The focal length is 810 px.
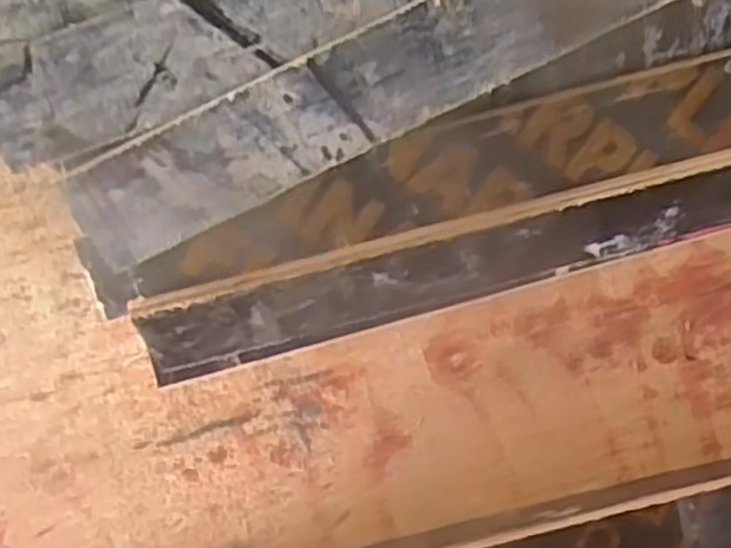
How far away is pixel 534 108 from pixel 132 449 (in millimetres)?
288

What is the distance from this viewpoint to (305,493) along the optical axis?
45.9 cm

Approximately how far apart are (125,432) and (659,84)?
0.342 m

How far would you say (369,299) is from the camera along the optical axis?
440 millimetres

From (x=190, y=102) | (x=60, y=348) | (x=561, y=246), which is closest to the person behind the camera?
(x=190, y=102)

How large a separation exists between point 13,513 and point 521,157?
1.130 feet

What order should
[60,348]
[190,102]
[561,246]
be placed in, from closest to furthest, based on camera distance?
1. [190,102]
2. [561,246]
3. [60,348]

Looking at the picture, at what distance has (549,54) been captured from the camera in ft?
1.273

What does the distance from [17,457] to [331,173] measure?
0.249 meters

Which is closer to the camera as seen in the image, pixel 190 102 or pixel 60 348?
pixel 190 102

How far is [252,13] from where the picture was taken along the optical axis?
0.380m

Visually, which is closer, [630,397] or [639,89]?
[639,89]

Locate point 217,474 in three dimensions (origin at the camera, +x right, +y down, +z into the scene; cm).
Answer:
(-8.4, 11.6, 46.3)

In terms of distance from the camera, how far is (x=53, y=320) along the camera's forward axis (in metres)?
0.487

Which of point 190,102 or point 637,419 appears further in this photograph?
point 637,419

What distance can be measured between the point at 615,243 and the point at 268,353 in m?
0.200

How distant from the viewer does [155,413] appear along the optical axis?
472 millimetres

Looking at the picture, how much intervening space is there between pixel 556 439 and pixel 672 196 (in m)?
0.148

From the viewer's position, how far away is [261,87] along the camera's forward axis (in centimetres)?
37.8

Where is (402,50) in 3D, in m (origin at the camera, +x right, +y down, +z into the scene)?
(0.018, -0.097, 0.380)

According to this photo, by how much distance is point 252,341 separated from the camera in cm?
45.1

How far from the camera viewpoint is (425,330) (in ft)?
1.536

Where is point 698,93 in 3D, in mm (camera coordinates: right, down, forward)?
(165, -87, 406)
